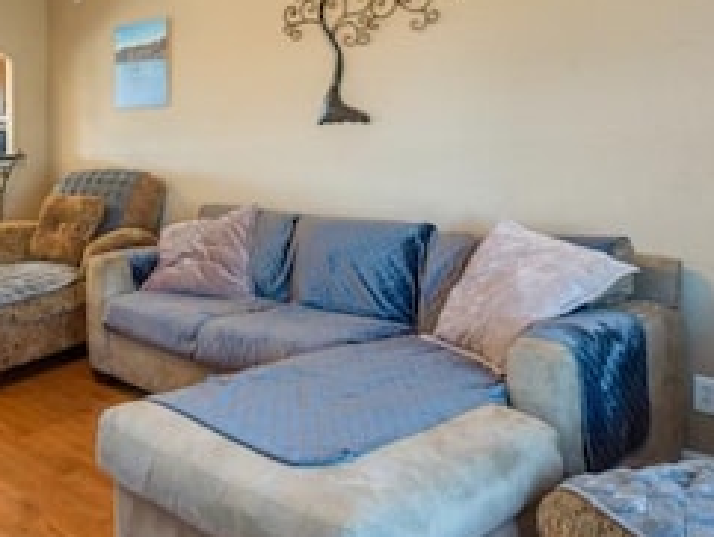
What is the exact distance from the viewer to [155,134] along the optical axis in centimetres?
443

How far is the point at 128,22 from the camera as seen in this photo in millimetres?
4419

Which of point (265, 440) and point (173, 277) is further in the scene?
point (173, 277)

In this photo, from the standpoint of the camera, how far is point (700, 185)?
2.85 m

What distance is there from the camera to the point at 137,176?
4.37 metres

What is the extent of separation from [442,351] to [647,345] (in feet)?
1.98

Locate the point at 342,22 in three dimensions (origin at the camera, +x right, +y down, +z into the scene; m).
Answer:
(-0.09, -1.23, 3.53)

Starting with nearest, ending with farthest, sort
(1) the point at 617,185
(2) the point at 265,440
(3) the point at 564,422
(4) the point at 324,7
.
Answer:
(2) the point at 265,440 < (3) the point at 564,422 < (1) the point at 617,185 < (4) the point at 324,7

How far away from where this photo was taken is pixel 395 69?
11.2 ft

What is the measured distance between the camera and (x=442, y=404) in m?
2.15

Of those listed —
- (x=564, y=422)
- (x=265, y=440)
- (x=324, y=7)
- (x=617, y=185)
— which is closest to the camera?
(x=265, y=440)

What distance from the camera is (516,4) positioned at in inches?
121

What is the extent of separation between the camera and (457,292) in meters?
2.83

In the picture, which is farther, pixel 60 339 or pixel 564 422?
pixel 60 339

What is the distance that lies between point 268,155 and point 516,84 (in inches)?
54.8

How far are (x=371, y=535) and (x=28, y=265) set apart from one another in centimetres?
301

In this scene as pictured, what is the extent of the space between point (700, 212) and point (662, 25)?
0.67 meters

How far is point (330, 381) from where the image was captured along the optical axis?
7.54 ft

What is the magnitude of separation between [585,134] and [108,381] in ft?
7.83

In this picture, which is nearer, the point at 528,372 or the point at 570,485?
the point at 570,485

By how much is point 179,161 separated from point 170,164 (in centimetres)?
9

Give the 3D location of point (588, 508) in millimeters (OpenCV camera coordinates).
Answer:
(435, 468, 1767)

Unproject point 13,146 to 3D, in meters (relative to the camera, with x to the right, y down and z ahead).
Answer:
(-2.54, -0.88, 4.88)
